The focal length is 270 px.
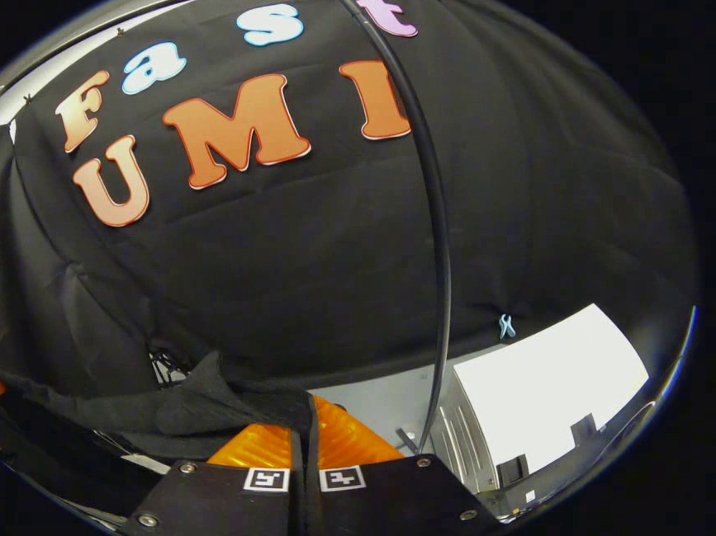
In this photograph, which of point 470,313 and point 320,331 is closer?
point 320,331

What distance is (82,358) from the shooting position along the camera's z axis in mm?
533

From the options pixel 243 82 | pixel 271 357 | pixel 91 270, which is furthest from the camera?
pixel 271 357

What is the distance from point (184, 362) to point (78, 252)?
747mm

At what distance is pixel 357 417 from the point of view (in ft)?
3.358

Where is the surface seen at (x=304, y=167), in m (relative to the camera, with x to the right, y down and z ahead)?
(-0.138, -0.321, 0.677)

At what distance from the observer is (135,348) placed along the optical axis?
747mm

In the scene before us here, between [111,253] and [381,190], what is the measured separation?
996mm

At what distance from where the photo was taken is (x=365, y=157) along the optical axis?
0.705 metres

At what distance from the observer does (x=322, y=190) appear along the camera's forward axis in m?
0.724

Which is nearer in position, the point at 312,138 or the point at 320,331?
the point at 312,138

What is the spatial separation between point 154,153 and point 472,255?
117.8 cm

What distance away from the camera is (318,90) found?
57.4 centimetres

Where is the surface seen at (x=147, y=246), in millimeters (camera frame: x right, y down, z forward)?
(-689, -91, 662)

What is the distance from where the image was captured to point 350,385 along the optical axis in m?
1.180

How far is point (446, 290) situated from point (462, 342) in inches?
43.59

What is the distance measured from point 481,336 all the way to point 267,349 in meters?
1.092

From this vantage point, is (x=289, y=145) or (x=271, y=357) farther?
(x=271, y=357)

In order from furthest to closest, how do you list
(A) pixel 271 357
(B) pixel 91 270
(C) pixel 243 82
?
(A) pixel 271 357 → (B) pixel 91 270 → (C) pixel 243 82

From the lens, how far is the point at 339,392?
114.5 centimetres

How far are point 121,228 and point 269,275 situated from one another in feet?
1.854

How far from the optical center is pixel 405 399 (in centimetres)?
109.5

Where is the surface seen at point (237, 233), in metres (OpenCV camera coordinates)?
(-0.360, -0.121, 0.727)
